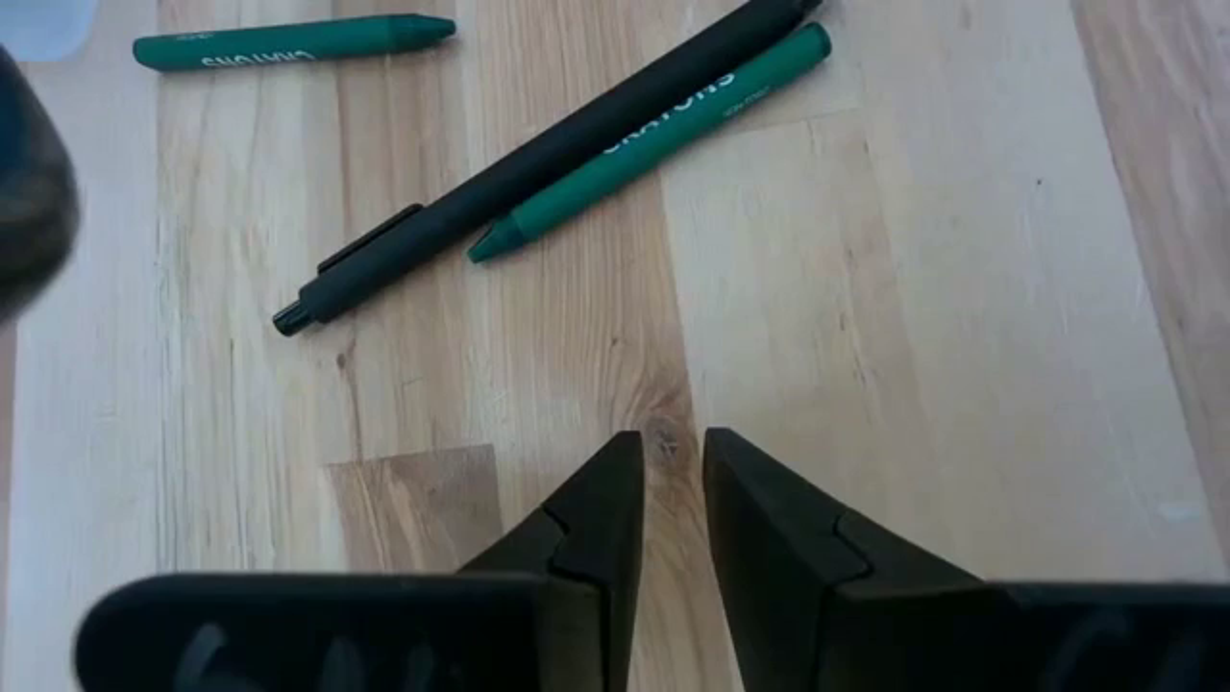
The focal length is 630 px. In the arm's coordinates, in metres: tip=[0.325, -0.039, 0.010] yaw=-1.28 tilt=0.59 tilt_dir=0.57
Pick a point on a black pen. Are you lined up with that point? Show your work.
Black pen: pixel (539, 164)
Where the gripper would land: (685, 464)
Offset right in the picture: about -0.030 m
Offset up in the picture: about 0.064 m
Picture right, in the arm's axes = (cos(yaw), sin(yaw)) = (cos(-1.28), sin(-1.28)) = (0.287, -0.958)
Picture up, in the arm's axes = (-sin(yaw), cos(yaw)) = (0.958, 0.287)
Move = offset right * picture right + offset up * picture up = -0.030 * (0.287, -0.958) + 0.064 * (0.958, 0.287) = (0.053, 0.047) m
Goal = tip + move = (0.325, -0.039) + (0.053, 0.047) = (0.378, 0.008) m
Length of the move = sqrt(0.053^2 + 0.047^2) = 0.071 m
Lined up (within 0.02 m)? 0.071 >= 0.02, so no
